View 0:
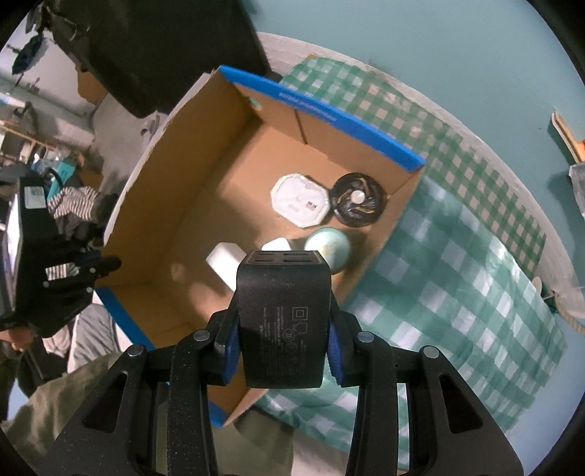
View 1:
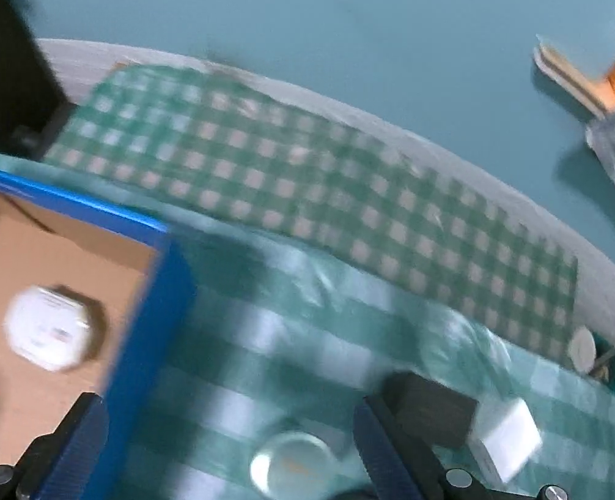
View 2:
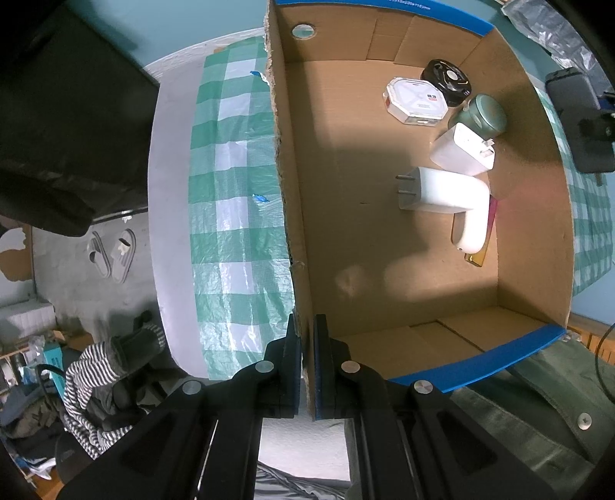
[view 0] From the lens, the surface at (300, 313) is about 0.09 m away.
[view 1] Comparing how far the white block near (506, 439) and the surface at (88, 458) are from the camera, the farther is the white block near (506, 439).
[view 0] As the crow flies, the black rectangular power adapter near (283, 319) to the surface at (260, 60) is 1.11 m.
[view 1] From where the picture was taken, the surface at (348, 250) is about 0.64 m away.
